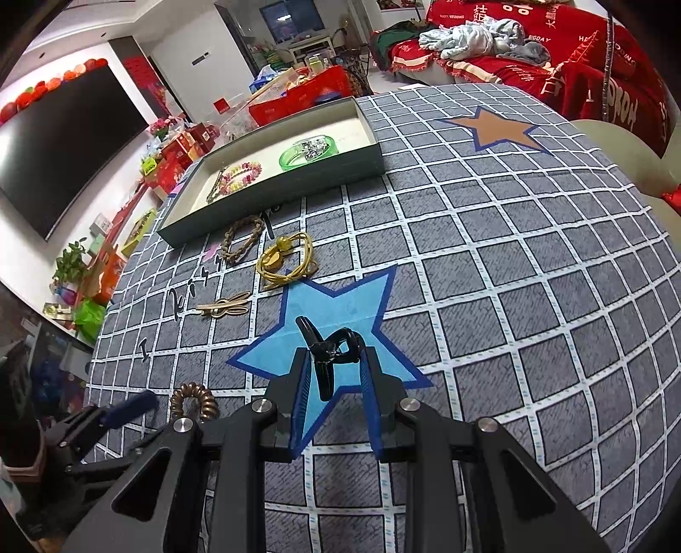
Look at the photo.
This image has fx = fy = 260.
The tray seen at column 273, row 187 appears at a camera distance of 24.6 cm.
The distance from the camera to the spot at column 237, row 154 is 39.1 cm.
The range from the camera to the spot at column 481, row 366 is 12.6 cm.
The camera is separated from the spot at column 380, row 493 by 10.6 cm.
